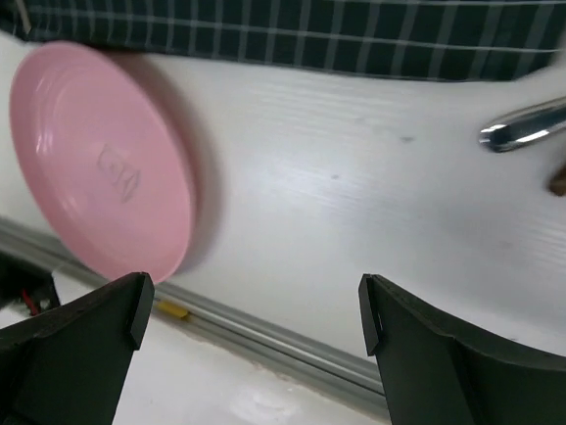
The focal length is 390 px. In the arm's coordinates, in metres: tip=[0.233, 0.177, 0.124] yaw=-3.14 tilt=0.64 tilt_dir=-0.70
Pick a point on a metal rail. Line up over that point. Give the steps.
Metal rail: pixel (270, 343)
Going straight down, the gripper lands at: (350, 192)
Offset right in the image ~ -0.057 m
Offset up in the image ~ -0.150 m
Image right, in the arm's axes = (cos(yaw), sin(yaw)) = (cos(-3.14), sin(-3.14)) = (-1.000, -0.002)
Image up, in the arm's axes = (-sin(yaw), cos(yaw)) = (0.002, -1.000)
Move = offset right * image right + offset up * image up = -0.057 * (-1.000, -0.002) + (-0.150) * (0.002, -1.000) = (0.057, 0.150) m
Goal = tip + move = (0.233, 0.177) + (0.057, 0.150) = (0.290, 0.327) m
Distance to move = sqrt(0.057**2 + 0.150**2) = 0.160 m
Lined up already (within 0.02 m)? 0.160 >= 0.02, so no
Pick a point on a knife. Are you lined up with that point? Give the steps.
Knife: pixel (525, 125)
Going straight down, the gripper lands at: (350, 192)
Offset right in the image ~ 0.079 m
Offset up in the image ~ 0.050 m
Image right, in the arm's axes = (cos(yaw), sin(yaw)) = (cos(-3.14), sin(-3.14)) = (-1.000, -0.002)
Image up, in the arm's axes = (-sin(yaw), cos(yaw)) = (0.002, -1.000)
Move = offset right * image right + offset up * image up = 0.079 * (-1.000, -0.002) + 0.050 * (0.002, -1.000) = (-0.079, -0.050) m
Goal = tip + move = (0.233, 0.177) + (-0.079, -0.050) = (0.154, 0.127) m
Distance to move = sqrt((-0.079)**2 + (-0.050)**2) = 0.093 m
Lined up (within 0.02 m)? 0.093 >= 0.02, so no
